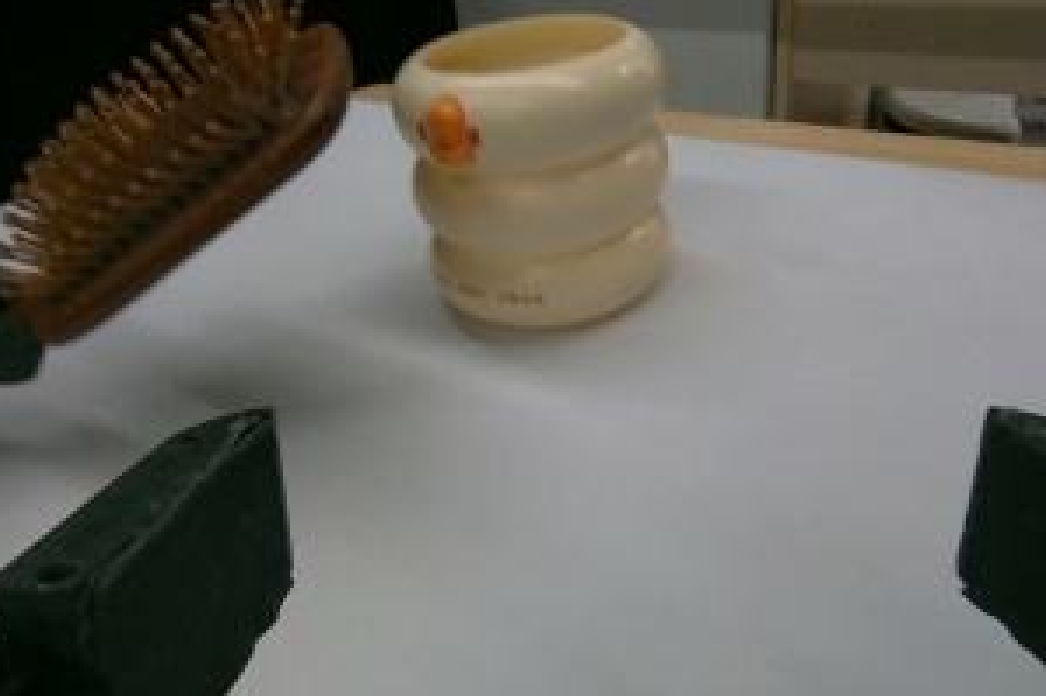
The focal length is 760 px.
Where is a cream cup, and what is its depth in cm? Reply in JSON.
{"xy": [523, 92], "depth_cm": 24.9}
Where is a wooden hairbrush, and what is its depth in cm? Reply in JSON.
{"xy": [183, 145], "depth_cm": 21.8}
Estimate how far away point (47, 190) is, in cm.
23.8
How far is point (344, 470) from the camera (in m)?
0.254
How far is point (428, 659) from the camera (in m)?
0.193
